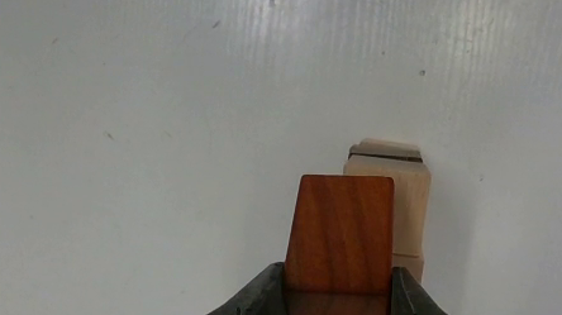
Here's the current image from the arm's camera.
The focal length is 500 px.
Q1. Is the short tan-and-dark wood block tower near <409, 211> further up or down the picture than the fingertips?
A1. up

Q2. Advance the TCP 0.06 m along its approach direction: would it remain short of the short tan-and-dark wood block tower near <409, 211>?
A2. no

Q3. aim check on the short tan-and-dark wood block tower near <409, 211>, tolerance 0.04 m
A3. yes

